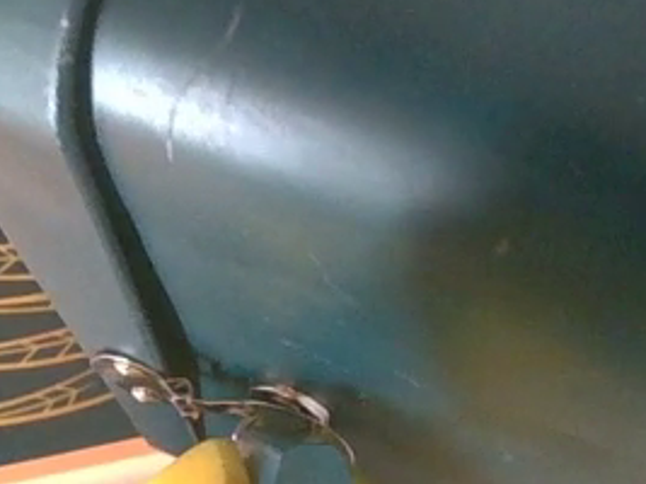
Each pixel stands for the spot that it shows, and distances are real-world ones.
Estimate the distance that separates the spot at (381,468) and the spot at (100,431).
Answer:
522 millimeters
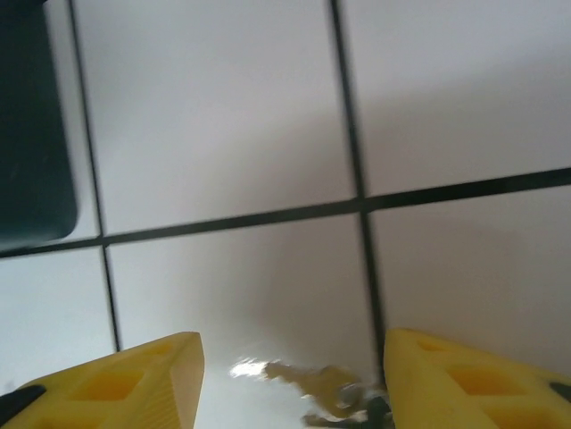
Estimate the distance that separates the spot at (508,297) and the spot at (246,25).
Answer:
104 millimeters
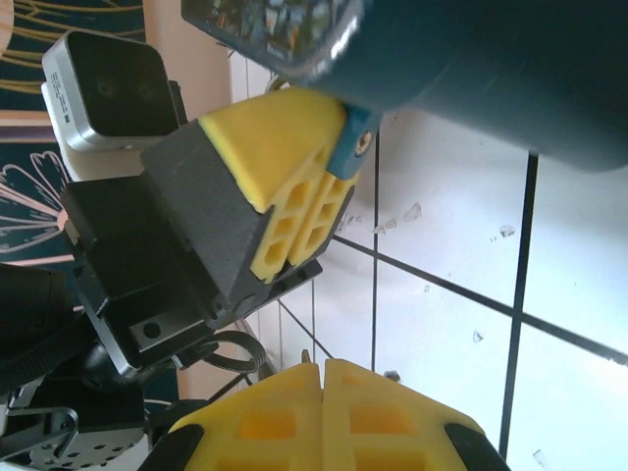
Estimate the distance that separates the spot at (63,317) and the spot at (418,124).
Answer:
190 millimeters
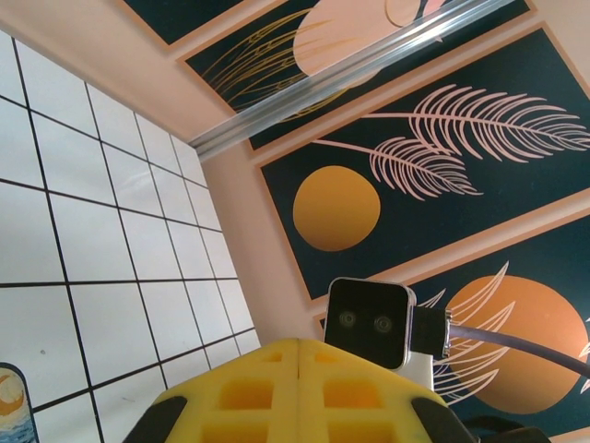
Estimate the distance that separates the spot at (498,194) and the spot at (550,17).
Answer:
349 millimeters
